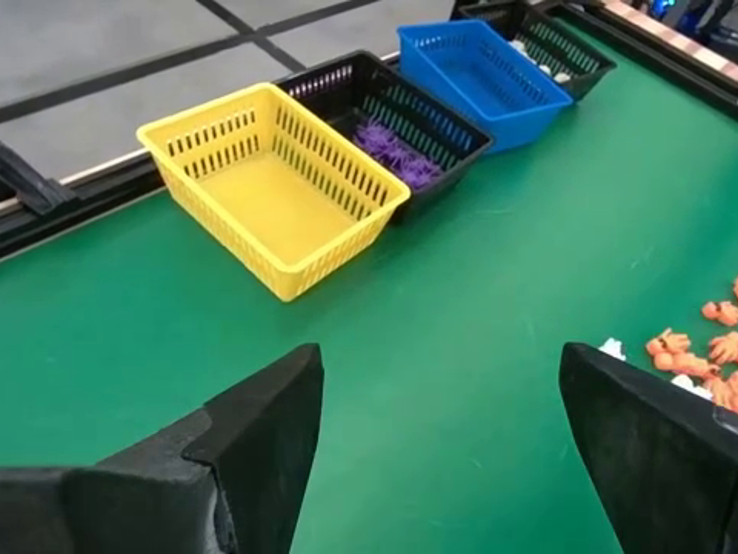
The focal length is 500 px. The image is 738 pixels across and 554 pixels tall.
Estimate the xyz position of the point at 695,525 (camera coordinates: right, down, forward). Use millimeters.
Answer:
(44, 33, 63)

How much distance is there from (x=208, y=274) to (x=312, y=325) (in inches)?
3.02

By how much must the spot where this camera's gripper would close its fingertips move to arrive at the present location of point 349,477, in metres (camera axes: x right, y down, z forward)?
(-0.026, 0.089, 0.161)

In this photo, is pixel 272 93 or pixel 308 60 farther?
pixel 308 60

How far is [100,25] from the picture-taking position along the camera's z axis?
5.905 feet

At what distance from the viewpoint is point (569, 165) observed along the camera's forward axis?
0.490 meters

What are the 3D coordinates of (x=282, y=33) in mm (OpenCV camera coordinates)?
(-340, -963, 1988)

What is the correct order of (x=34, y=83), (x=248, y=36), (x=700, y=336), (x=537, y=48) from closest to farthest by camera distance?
(x=700, y=336)
(x=537, y=48)
(x=34, y=83)
(x=248, y=36)

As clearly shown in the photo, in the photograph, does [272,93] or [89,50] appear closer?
[272,93]

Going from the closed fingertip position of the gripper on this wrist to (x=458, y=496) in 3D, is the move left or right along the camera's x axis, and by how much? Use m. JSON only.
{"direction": "right", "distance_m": 0.034}

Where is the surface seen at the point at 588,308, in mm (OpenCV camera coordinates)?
(170, 24, 377)

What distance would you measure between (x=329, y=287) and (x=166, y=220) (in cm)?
12.2

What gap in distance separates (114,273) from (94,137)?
4.441ft

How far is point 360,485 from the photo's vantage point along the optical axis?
26.8 cm

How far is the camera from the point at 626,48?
2.231ft

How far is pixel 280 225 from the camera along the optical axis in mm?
361

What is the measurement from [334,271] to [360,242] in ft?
0.099

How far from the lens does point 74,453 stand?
0.253 m

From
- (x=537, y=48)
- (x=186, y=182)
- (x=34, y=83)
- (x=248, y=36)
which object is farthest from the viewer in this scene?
(x=248, y=36)

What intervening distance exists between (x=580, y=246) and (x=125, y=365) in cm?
35.4

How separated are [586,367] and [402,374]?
227 millimetres

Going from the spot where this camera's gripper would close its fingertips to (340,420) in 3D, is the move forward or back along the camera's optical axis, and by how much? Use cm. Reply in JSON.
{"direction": "forward", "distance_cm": 18.0}

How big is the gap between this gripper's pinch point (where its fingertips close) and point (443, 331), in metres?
0.234

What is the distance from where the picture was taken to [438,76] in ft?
1.423

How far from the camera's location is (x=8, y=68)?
5.170ft

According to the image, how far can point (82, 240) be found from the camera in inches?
12.95

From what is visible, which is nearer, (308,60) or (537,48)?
(537,48)
